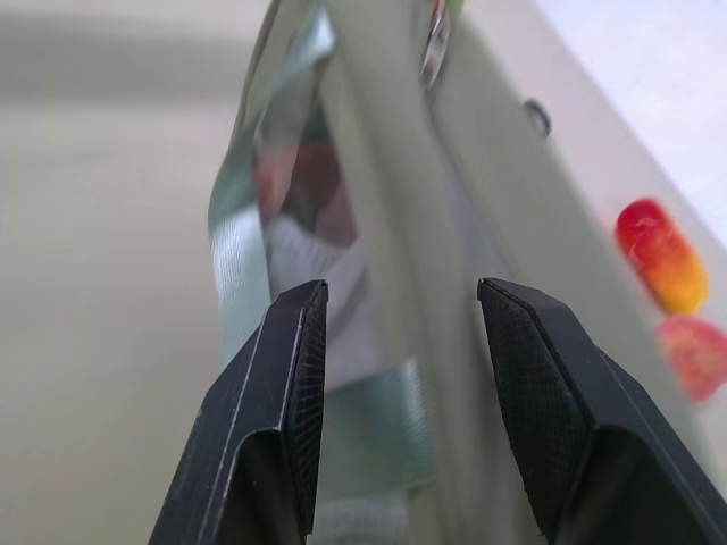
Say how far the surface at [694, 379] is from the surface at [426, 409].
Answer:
342 millimetres
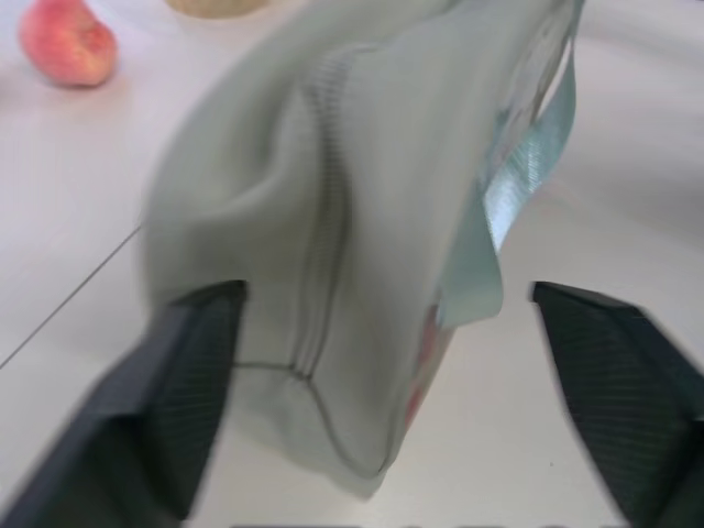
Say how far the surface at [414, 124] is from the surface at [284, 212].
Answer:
32 millimetres
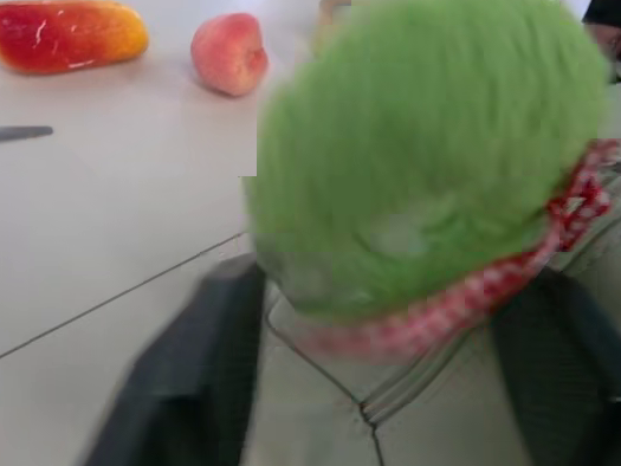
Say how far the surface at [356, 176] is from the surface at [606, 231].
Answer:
53 millimetres
